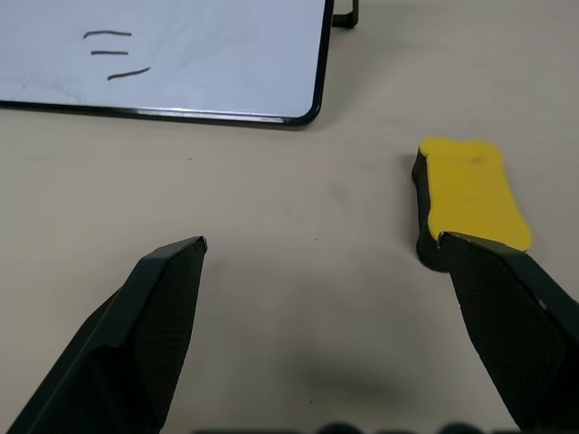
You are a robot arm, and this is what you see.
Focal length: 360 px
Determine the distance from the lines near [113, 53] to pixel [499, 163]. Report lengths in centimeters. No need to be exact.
24 cm or so.

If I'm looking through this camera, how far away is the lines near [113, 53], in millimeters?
I'd estimate 232 mm.

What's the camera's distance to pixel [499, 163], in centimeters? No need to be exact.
Looks like 16 cm.

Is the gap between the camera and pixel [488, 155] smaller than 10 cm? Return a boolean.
false

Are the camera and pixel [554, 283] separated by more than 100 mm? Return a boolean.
false

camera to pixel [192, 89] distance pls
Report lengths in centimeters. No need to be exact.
22 cm or so.

